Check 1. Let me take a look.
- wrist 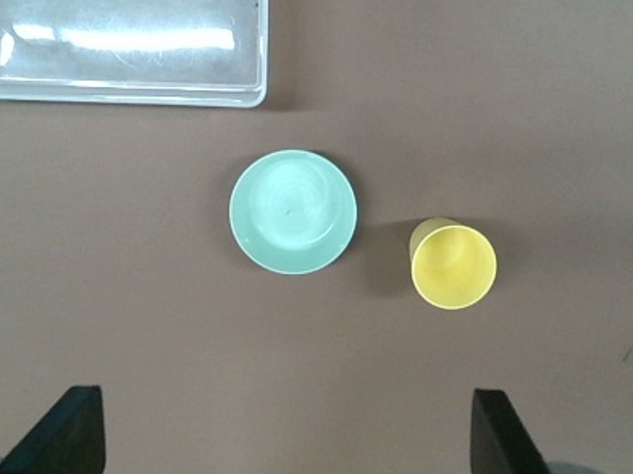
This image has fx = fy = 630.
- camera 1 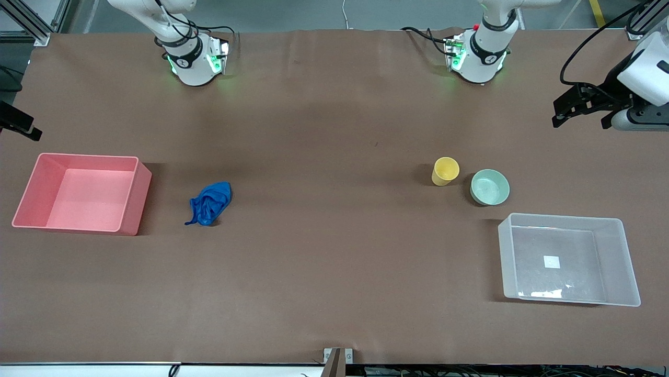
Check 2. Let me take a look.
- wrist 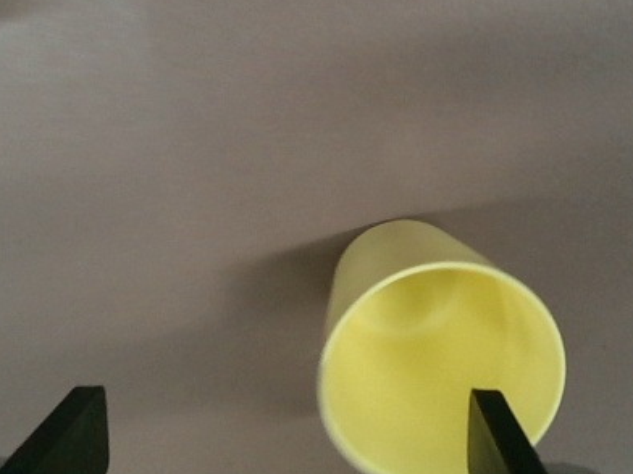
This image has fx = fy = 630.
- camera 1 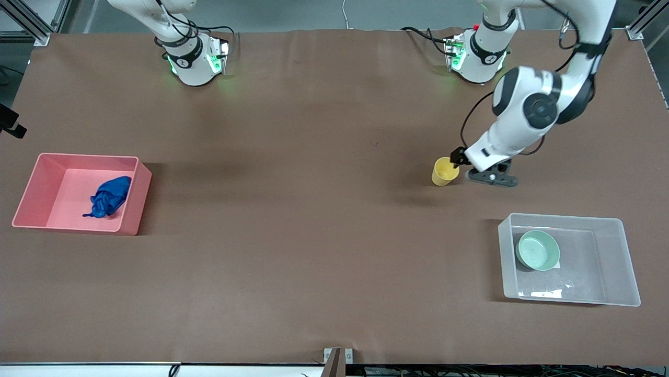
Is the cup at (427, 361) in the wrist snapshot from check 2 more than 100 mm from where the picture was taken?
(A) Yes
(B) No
A
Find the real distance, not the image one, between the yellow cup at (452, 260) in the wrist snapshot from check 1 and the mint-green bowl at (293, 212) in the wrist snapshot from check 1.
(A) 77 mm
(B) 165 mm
B
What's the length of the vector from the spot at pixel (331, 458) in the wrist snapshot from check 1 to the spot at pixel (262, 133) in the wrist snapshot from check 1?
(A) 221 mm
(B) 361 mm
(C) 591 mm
B
